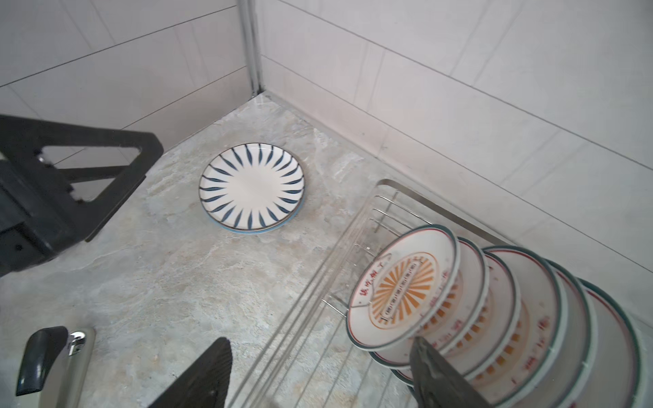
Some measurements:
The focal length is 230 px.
Please tell me the depth of the spot at (276,136) as seen from the camera. Give it in cm. Roughly is fine.
around 56 cm

I need the depth offset of the spot at (371,197) relative to the spot at (254,366), please. Give it in cm. Roughly is fine.
around 16 cm

Compared with the spot at (584,342), is the spot at (434,50) closer to the camera? Return a boolean.
false

depth from camera for the spot at (316,163)
Give it in cm. Roughly is fine.
around 52 cm

Depth reading at the spot at (302,119), in cm? Roughly is fine.
around 59 cm

How far is the spot at (434,50) away from the spot at (302,119), in cm? Roughly is fine.
around 32 cm

